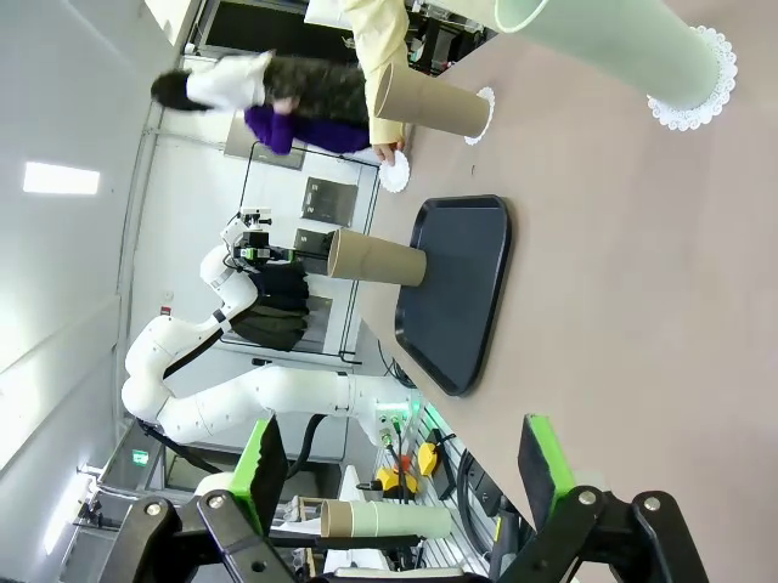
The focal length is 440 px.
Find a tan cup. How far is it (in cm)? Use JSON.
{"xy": [362, 258], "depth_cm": 70.4}
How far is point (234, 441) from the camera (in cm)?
427.2
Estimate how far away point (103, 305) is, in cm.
343.8
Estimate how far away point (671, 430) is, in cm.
25.1
